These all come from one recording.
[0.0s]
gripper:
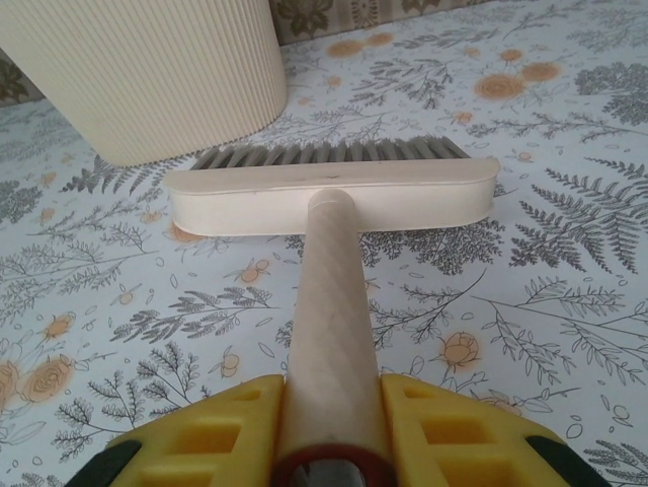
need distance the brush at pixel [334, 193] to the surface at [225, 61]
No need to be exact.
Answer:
8 inches
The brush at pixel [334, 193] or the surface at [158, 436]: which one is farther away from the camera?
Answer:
The brush at pixel [334, 193]
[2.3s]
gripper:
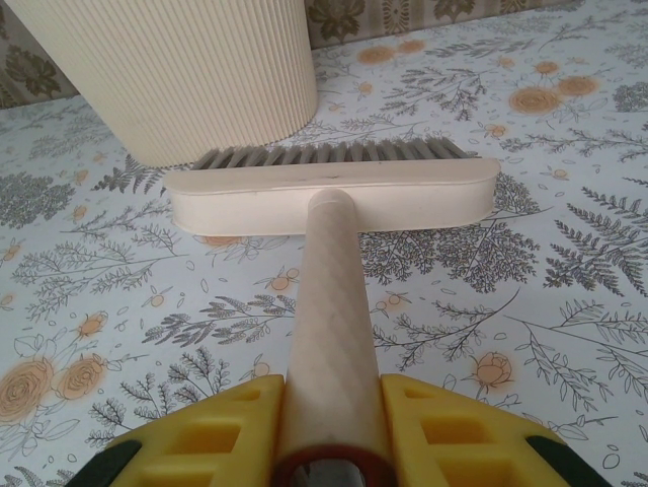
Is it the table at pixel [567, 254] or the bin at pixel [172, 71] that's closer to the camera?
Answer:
The table
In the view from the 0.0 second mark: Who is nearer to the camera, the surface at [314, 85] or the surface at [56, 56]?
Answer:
The surface at [56, 56]
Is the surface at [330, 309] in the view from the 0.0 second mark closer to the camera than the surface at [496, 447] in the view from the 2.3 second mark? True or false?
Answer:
False
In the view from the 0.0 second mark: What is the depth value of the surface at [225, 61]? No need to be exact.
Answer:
12 inches
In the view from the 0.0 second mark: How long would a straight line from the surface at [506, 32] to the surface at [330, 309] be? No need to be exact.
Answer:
17 inches
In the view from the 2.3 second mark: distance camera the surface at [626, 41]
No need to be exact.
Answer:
15 inches
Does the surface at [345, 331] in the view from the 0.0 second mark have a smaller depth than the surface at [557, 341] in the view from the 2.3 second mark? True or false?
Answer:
True
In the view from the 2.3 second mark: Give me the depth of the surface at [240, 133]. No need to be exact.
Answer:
14 inches
